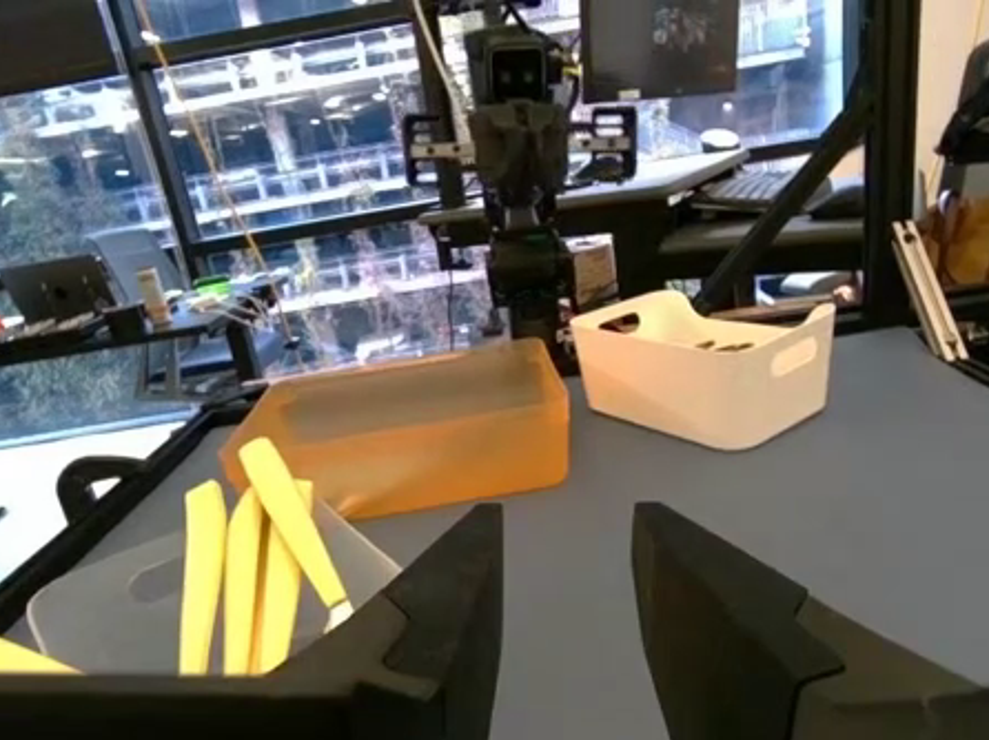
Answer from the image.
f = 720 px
Q: Checking alignment with the brown tray at (x=426, y=433): does the arm go left or right?
A: left
Q: In the approach direction, what's the distance between the fingertips and the brown tray at (x=426, y=433)? [cm] Round it. Number only.
A: 37
